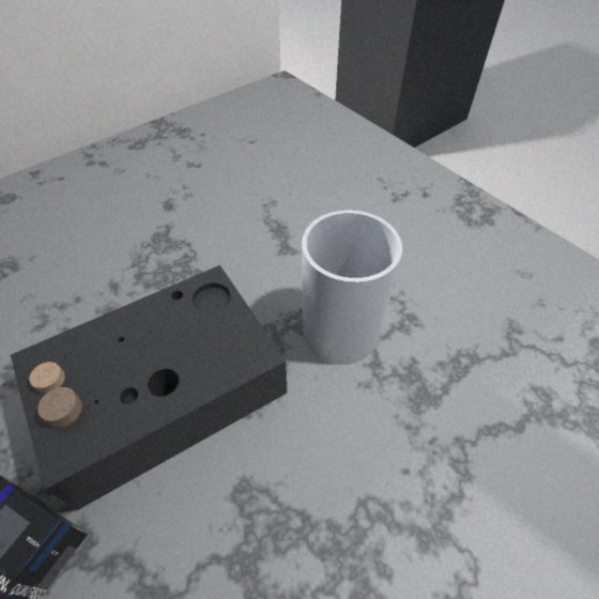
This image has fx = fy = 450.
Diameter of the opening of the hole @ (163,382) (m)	0.028 m
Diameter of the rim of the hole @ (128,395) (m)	0.016 m
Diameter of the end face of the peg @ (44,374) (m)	0.026 m
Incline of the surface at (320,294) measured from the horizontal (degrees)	90°
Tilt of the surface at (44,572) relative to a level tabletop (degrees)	90°
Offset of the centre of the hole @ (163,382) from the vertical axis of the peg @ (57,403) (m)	0.086 m
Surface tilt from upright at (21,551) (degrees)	90°
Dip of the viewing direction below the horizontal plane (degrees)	52°
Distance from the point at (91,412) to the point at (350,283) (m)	0.249 m
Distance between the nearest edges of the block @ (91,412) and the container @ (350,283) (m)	0.047 m
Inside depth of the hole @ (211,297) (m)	0.008 m
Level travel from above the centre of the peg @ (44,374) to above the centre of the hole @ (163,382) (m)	0.103 m
